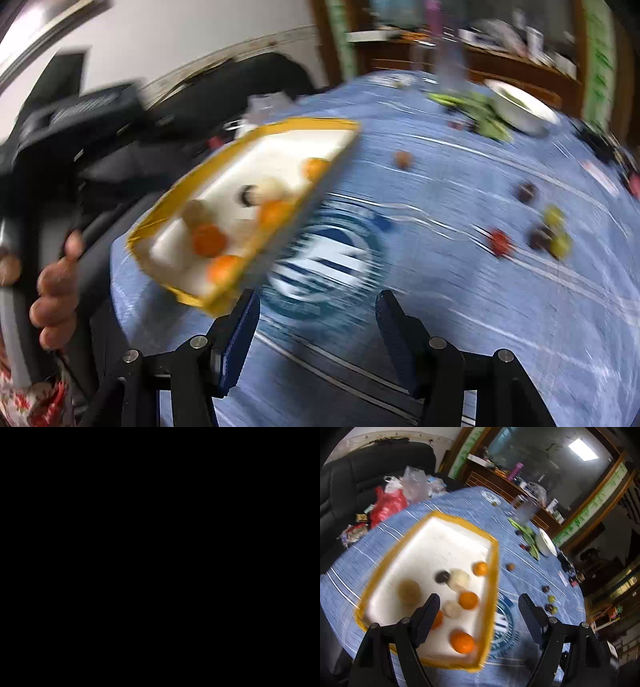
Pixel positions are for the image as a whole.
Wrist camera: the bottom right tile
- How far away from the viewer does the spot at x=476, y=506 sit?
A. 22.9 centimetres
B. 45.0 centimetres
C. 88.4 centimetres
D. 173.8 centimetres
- B
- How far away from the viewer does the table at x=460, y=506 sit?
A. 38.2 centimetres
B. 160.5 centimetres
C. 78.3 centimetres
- A
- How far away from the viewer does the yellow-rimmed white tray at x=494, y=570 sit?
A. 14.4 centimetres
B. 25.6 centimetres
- B
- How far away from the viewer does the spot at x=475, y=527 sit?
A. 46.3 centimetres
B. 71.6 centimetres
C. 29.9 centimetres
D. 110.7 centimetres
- C
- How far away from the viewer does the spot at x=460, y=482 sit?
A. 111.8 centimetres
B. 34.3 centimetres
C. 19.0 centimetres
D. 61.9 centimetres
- A
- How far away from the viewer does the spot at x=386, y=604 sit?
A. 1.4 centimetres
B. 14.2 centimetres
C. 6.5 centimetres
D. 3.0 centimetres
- B
